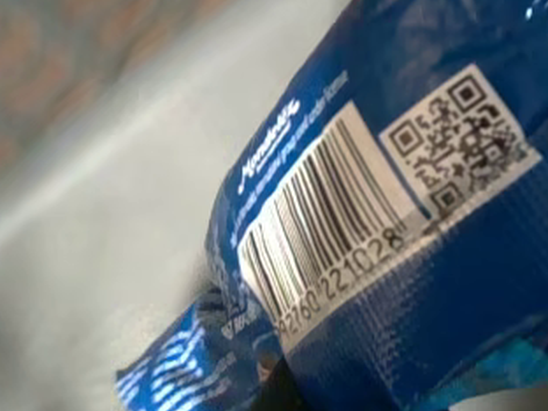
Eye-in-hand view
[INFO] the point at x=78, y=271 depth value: 10 inches.
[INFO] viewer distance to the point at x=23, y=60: 7 inches.
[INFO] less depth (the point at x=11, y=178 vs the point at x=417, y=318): The point at x=417, y=318.
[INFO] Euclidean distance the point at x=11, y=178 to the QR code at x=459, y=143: 8 inches.
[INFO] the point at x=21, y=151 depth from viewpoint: 9 inches.
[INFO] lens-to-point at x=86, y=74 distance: 8 inches.
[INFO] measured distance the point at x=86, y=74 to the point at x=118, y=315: 4 inches.
